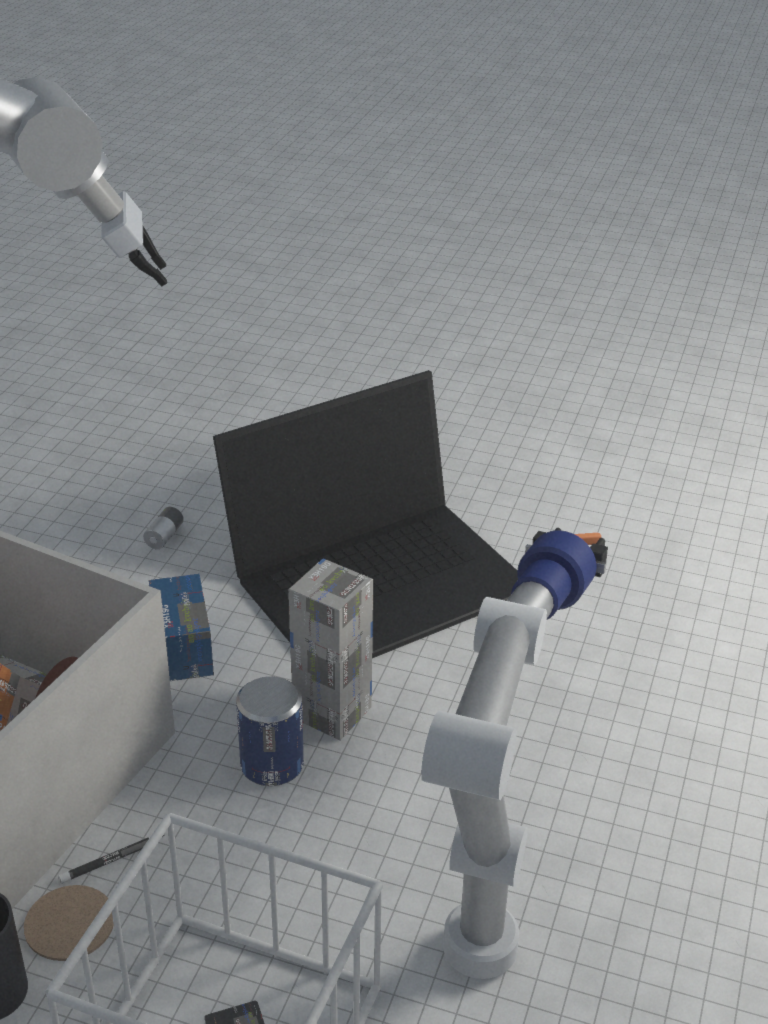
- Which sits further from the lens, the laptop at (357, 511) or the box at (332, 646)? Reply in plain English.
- Probably the laptop.
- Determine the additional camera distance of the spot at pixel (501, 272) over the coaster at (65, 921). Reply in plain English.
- The spot at pixel (501, 272) is farther by 124 centimetres.
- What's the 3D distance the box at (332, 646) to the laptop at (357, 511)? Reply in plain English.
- Just about 41 centimetres.
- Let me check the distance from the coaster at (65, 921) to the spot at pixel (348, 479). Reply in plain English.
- About 74 centimetres.
